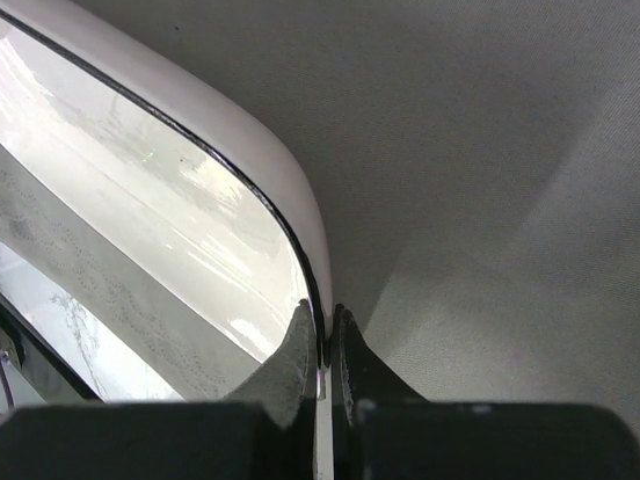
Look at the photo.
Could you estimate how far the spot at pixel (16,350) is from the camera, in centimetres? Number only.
55.5
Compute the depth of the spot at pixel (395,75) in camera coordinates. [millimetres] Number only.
131
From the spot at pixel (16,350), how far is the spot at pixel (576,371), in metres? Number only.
0.624
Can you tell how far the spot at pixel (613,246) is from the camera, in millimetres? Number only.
113
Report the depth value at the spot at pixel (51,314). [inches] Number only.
17.5
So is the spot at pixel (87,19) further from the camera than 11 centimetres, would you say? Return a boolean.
True
